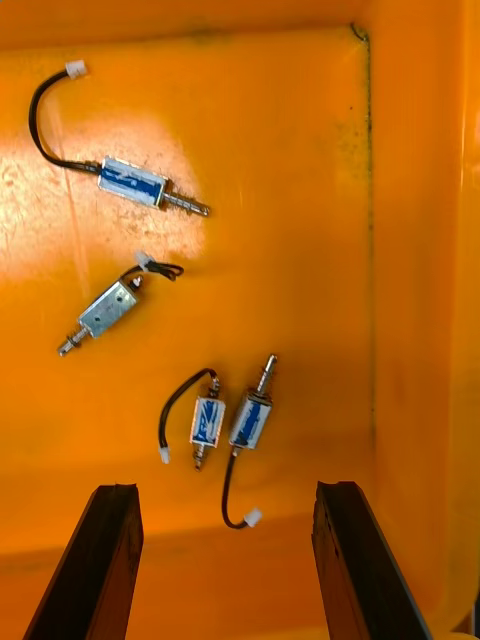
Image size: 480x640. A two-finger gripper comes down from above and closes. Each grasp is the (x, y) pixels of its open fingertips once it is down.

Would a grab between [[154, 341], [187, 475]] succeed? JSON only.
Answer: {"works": true}

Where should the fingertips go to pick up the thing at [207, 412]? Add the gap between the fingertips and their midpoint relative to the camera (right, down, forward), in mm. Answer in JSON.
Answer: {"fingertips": [[141, 413], [239, 428]], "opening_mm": 55, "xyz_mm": [-22, 61, 216]}

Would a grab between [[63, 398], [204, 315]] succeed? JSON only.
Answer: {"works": false, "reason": "misses"}

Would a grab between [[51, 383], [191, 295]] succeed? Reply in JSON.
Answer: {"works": false, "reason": "slips"}

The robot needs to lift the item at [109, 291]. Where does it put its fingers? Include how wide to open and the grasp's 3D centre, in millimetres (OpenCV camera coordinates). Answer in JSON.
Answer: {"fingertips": [[76, 289], [128, 338]], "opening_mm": 37, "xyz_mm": [-67, 2, 205]}

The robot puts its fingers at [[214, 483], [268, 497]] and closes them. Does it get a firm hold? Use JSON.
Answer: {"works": true}

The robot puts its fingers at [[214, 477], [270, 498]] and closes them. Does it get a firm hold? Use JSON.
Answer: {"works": true}

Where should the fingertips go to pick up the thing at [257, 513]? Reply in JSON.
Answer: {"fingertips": [[209, 484], [267, 496]]}

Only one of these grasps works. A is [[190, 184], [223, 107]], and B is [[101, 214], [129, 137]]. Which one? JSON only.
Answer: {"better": "B", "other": "misses"}

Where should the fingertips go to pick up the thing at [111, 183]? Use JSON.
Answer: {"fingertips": [[108, 215], [131, 140]]}

